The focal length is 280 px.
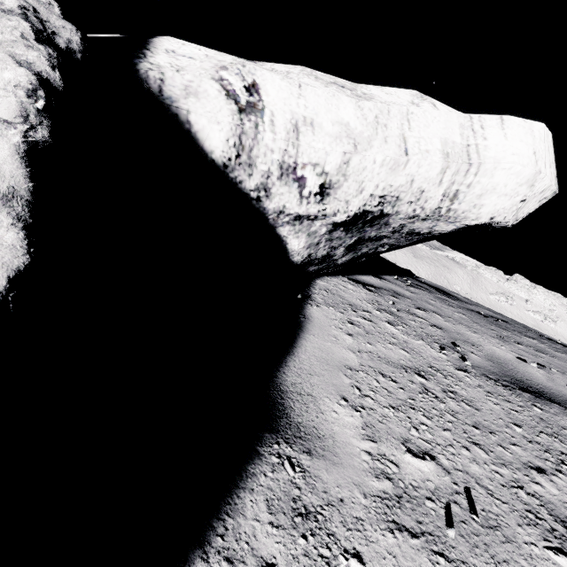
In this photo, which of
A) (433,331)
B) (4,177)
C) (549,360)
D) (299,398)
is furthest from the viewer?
(549,360)

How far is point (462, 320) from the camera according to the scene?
4.02 m

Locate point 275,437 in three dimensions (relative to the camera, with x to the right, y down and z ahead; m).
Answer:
(-0.04, 0.74, 1.36)

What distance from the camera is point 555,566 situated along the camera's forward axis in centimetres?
112

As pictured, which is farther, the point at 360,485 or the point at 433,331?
the point at 433,331

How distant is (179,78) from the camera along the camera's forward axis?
199 centimetres

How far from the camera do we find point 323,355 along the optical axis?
82.7 inches

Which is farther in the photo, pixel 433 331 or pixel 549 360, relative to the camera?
pixel 549 360

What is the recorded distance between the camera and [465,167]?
2.61m

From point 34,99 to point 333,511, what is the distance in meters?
1.89

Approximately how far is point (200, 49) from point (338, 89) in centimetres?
123

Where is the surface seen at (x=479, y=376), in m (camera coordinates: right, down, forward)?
(1.71, 0.82, 2.48)

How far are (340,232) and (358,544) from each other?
246cm

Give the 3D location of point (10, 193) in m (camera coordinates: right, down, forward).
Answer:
(-0.91, -0.30, 0.94)

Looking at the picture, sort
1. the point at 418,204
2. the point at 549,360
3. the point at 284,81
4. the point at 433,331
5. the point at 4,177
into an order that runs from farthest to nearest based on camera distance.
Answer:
the point at 549,360 > the point at 433,331 > the point at 418,204 > the point at 284,81 > the point at 4,177

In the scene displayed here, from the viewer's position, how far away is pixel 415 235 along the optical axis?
3340mm

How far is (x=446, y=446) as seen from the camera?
5.18 feet

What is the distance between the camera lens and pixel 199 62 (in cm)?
218

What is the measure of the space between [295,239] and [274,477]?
84.0 inches

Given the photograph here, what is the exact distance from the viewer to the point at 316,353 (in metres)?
2.11

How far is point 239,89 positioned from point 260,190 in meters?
0.75

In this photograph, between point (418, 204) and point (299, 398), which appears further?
point (418, 204)

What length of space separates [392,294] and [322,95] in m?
2.78
